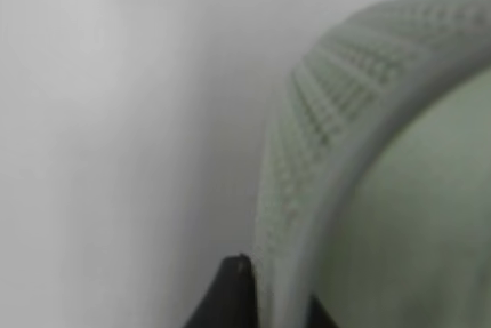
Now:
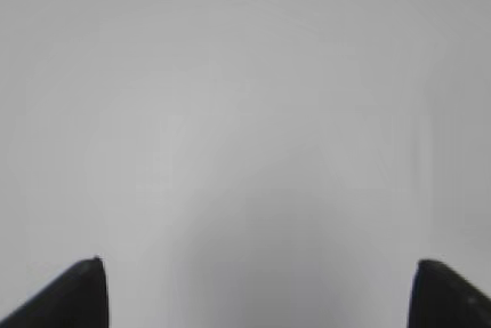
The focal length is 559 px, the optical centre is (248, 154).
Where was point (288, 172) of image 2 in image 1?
out of view
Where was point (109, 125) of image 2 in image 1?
out of view
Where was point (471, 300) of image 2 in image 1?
on the gripper
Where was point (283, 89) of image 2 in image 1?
out of view
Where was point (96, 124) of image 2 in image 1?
out of view
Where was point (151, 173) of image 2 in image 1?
out of view
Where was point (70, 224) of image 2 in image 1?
out of view
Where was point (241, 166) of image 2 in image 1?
out of view
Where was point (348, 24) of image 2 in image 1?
out of view
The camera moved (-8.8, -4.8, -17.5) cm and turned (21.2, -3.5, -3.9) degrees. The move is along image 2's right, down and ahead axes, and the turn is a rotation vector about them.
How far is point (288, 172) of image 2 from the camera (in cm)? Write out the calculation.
Match in image 1: out of view, so can't triangulate
Depth by eye ≈ 41.0 cm
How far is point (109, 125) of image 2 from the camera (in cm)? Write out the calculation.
Match in image 1: out of view, so can't triangulate
Depth by eye ≈ 41.6 cm
